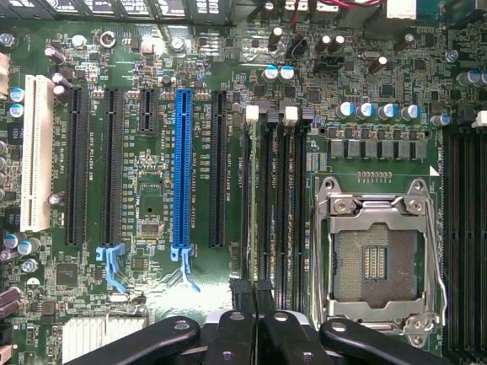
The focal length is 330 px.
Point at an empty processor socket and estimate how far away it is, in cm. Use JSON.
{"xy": [379, 254], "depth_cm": 19.9}
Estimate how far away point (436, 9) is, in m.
0.20
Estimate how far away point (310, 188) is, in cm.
20.0
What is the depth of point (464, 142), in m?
0.20
